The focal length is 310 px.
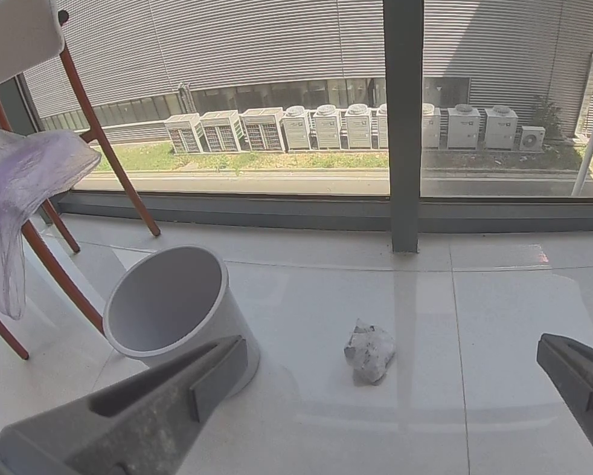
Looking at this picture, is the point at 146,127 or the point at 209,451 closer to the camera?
the point at 209,451

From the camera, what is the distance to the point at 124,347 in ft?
1.519

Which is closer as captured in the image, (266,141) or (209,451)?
(209,451)

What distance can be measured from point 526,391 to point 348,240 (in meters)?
0.562

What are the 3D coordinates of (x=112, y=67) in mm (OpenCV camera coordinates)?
(-615, -494, 881)

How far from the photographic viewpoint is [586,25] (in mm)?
387

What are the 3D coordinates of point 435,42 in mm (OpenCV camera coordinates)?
(284, -428, 555)

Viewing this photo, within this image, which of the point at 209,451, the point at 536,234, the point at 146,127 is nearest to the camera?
the point at 209,451

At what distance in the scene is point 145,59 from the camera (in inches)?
32.44

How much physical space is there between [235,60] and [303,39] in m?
0.193

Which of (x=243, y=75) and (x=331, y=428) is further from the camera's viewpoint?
(x=243, y=75)

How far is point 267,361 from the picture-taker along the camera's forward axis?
657 mm

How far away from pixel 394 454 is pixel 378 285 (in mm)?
364

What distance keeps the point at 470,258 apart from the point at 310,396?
19.05 inches

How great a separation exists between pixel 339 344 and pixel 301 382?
0.108 metres

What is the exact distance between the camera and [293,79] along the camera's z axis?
0.722m

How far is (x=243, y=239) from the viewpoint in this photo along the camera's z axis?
94.7cm

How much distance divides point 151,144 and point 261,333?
0.734 m

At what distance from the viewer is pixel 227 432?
0.566 m

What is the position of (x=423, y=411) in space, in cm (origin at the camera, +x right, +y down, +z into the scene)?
(20.3, 31.7, 49.7)

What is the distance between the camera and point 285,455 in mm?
513

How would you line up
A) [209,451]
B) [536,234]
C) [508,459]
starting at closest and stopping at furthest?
[508,459], [209,451], [536,234]

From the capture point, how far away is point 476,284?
642mm
